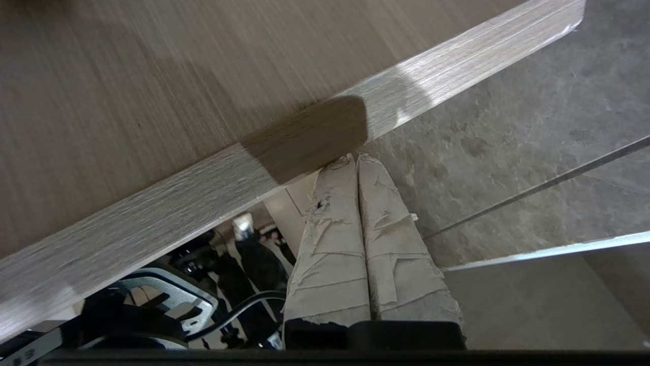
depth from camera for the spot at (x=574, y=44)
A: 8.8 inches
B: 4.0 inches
A: 8.8 inches
